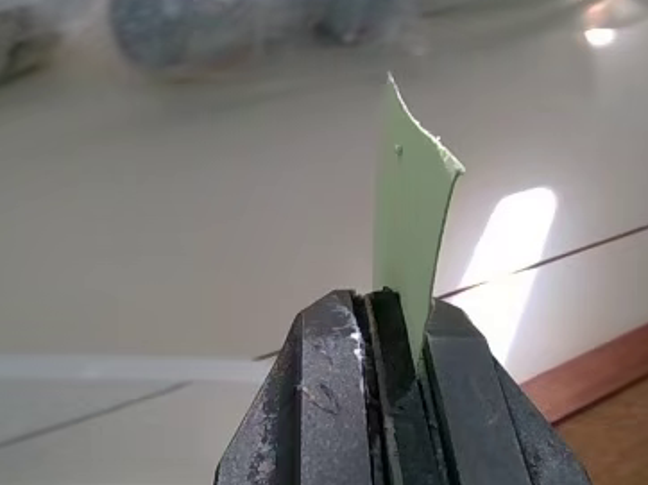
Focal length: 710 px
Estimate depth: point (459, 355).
Around 7.5 centimeters.
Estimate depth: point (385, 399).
Around 7.0 centimeters.
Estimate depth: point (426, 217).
Around 7.8 centimeters.
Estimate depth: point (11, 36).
Around 39.3 centimeters.
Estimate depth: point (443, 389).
Around 7.1 centimeters.
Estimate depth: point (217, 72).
Around 42.5 centimeters.
